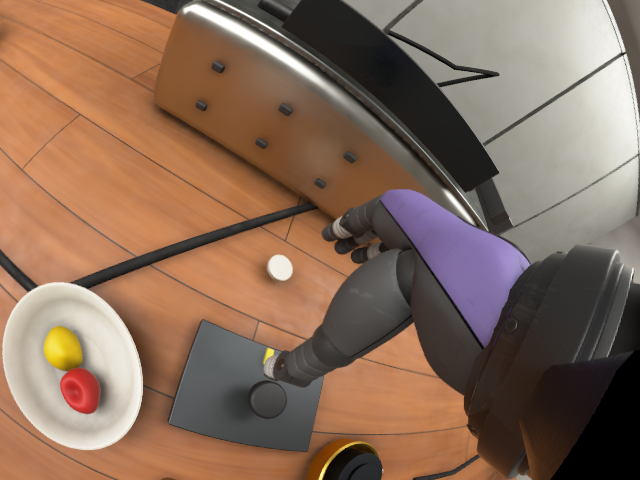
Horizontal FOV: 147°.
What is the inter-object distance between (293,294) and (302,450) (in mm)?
223

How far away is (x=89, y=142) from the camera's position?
0.755 feet

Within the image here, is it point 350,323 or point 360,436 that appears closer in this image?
point 350,323

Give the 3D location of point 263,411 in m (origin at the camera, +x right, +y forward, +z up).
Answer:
(-0.058, 0.211, -0.177)

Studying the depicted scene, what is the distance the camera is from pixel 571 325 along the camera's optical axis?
0.025 m

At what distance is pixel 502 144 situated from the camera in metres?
1.302

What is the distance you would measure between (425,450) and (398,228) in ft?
1.853

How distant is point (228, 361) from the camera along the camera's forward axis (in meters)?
0.247

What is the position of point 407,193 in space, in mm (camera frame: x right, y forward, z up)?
(42, 113, 22)

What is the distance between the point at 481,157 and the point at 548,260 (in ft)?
1.099

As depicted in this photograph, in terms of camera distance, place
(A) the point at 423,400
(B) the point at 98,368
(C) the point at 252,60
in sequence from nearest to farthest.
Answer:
(B) the point at 98,368 < (C) the point at 252,60 < (A) the point at 423,400

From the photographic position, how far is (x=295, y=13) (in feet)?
0.658

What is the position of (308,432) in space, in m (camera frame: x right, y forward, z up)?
(-0.015, 0.258, -0.250)

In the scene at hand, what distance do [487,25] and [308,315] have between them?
1.604 meters

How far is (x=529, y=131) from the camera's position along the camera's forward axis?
114.8cm

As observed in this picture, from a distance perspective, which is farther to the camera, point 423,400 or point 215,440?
point 423,400

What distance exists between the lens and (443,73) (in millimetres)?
1083

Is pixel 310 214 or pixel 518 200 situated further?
pixel 518 200

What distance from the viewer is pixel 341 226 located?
0.555 feet

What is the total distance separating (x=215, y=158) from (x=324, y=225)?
222mm

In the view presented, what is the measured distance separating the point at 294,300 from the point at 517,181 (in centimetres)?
199.8

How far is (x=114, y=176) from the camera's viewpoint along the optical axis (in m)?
0.247

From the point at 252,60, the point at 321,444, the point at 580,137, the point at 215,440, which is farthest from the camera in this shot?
the point at 580,137
